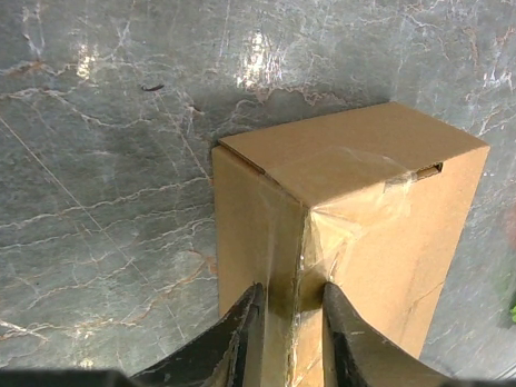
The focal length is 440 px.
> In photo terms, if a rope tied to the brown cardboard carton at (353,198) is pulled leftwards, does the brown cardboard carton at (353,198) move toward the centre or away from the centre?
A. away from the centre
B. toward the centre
B. toward the centre
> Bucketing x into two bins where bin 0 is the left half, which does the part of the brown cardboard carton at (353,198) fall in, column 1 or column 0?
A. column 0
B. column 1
B. column 1
